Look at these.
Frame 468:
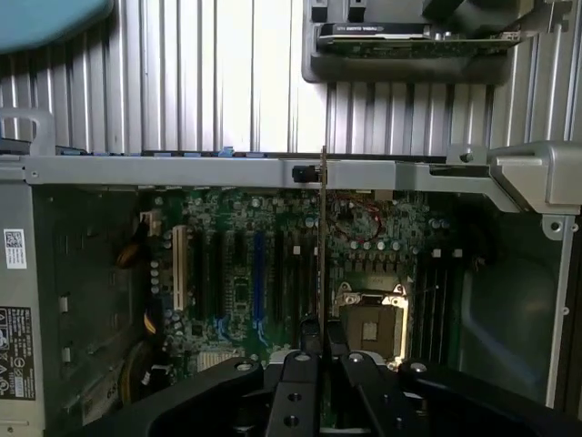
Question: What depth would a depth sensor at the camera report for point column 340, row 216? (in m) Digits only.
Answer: 0.359

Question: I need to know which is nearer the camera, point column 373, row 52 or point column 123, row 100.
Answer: point column 373, row 52

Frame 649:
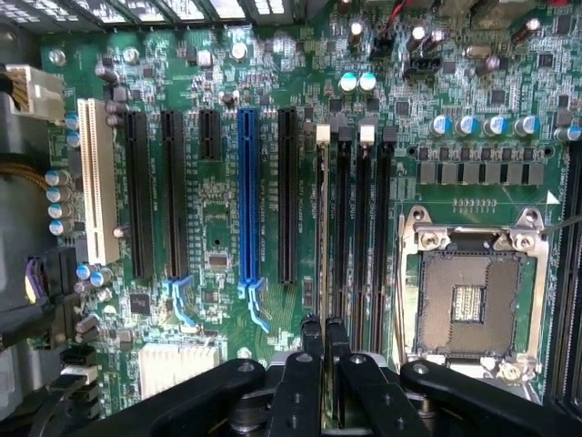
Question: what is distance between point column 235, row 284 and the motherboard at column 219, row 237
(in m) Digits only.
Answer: 0.028

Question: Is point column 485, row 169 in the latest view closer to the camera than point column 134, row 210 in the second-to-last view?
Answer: Yes.

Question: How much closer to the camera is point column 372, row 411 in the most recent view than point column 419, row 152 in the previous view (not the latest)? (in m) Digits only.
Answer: 0.290

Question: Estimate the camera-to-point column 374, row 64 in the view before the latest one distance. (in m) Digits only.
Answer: 0.351

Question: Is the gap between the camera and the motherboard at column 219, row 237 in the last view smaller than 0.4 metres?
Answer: Yes.

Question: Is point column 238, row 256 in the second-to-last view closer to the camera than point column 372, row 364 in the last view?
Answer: No.

